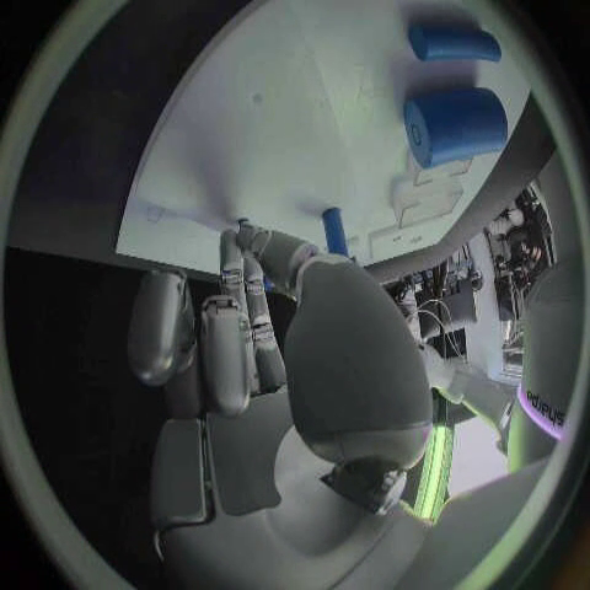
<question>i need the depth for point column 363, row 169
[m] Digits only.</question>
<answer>0.104</answer>
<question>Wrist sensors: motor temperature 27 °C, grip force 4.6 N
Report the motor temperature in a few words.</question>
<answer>27 °C</answer>
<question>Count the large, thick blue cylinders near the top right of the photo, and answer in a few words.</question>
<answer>Two large cylinders</answer>
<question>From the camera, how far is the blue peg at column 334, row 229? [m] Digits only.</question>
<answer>0.128</answer>
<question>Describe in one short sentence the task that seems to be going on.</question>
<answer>A robotic hand is picking up or placing a small blue peg.</answer>
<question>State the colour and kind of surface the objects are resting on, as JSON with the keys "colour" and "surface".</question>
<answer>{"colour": "white", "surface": "tabletop"}</answer>
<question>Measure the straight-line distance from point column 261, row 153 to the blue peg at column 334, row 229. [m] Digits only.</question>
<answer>0.074</answer>
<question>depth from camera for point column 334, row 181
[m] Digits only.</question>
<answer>0.115</answer>
